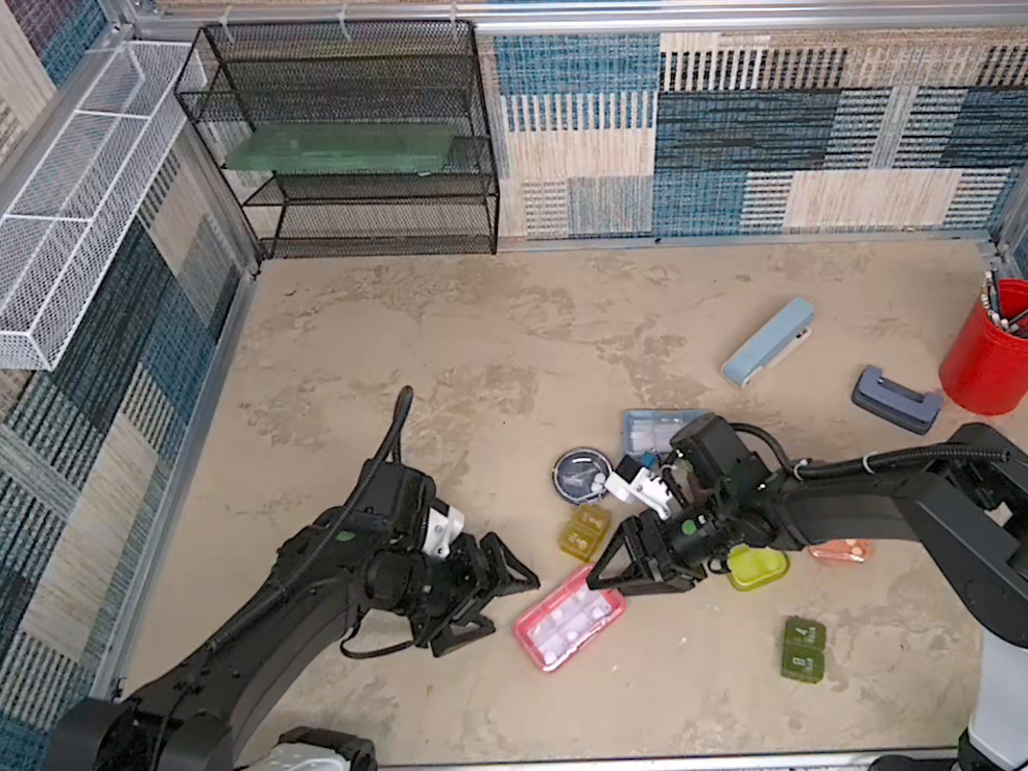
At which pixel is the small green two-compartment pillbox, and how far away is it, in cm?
(802, 658), 81.7 cm
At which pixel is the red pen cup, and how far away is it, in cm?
(1017, 336), 91.6 cm
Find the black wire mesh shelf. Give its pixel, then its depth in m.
(341, 145), 0.992 m
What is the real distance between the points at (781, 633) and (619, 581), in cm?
19.1
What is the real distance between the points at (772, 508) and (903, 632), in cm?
28.9
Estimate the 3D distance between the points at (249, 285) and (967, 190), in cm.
113.2
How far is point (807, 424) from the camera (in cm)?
103.9
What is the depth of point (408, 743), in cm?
79.9
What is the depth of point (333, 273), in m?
1.20
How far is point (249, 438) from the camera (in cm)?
102.7
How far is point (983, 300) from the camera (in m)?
0.94
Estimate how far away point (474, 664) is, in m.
0.84
